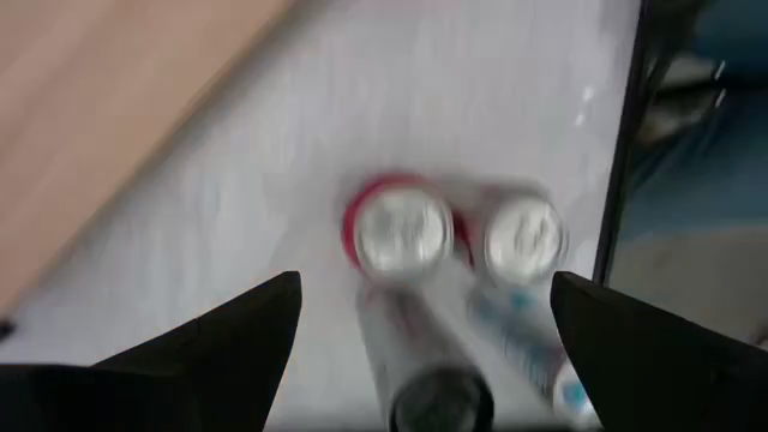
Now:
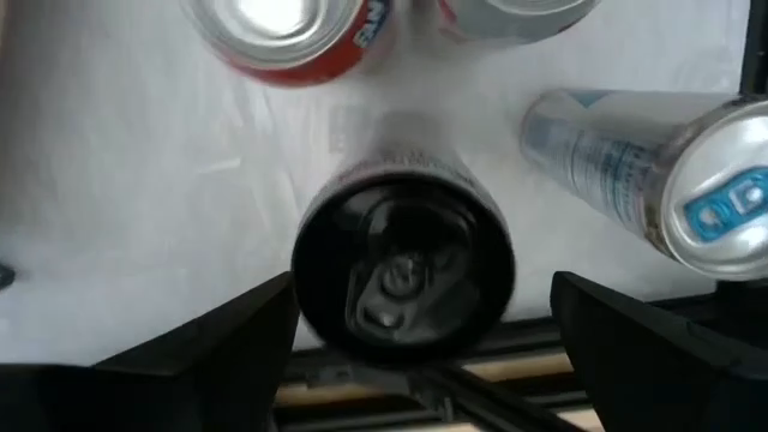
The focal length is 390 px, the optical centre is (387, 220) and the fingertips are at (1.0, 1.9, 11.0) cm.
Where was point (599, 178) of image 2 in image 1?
[523, 356]
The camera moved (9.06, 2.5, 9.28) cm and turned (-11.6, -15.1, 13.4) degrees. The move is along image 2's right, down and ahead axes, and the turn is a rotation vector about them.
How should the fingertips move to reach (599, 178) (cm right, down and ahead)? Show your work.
In image 1: (523, 356)
Lens distortion: small
With the camera's turn undone = (523, 356) rotated by (11.6, 15.1, -13.4) degrees = (666, 235)
Parallax in x = 666 − 599 = 67 px
Pixels from centre = 666 − 387 = 279 px
Depth = (focal length × move right − pixels from centre × move ahead) / parallax = (390 × 9.06 − 279 × 9.28) / 67 = (3533.4 − 2589.12) / 67 = 944.28 / 67 = 14.1 cm
Right of the camera = (x − centre x) × depth / focal length = (599 − 387) × 14.1 / 390 = 7.7 cm
Down from the camera = (y − centre y) × depth / focal length = (178 − 220) × 14.1 / 390 = -1.5 cm
From the fingertips = (right, down, depth) − fingertips = (7.7, -1.5, 14.1) − (1.0, 1.9, 11.0) = (6.7, -3.4, 3.1) cm
Between the fingers? no
